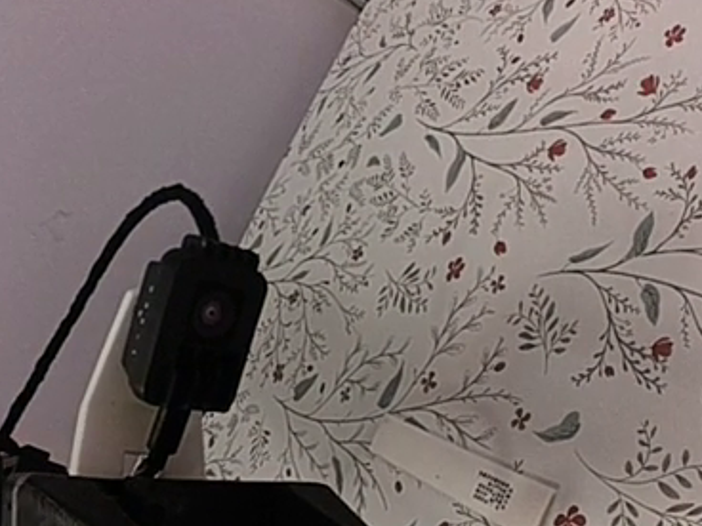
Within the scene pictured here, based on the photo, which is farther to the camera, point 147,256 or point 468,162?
point 147,256

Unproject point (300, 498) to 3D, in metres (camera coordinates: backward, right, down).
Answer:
(-0.199, -0.016, 0.075)

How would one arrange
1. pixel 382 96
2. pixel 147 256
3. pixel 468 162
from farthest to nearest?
pixel 147 256, pixel 382 96, pixel 468 162

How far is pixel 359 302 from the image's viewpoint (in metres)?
0.513

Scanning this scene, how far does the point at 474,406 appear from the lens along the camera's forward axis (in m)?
0.367

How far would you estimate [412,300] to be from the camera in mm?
458

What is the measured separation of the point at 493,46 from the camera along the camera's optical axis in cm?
51.6

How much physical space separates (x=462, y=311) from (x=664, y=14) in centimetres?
23.8

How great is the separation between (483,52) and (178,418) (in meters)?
0.430

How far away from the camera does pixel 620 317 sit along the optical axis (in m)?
0.312

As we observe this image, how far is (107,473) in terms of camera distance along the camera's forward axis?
194mm

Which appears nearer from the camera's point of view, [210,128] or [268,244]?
[268,244]

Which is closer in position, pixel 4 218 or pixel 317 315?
pixel 317 315

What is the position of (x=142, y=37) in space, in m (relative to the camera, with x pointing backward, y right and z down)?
(-0.731, -0.252, -0.275)

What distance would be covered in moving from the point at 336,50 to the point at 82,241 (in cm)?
41.9

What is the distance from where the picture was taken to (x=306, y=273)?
1.984ft

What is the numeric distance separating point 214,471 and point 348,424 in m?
0.197

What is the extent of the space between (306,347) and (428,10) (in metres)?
0.371

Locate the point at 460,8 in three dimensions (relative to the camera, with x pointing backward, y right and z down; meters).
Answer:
(-0.592, 0.106, -0.246)

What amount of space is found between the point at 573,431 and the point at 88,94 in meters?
0.648

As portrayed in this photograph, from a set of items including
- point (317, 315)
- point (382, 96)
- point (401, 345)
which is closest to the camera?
point (401, 345)

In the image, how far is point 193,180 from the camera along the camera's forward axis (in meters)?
0.784

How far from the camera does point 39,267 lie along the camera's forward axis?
2.311 feet
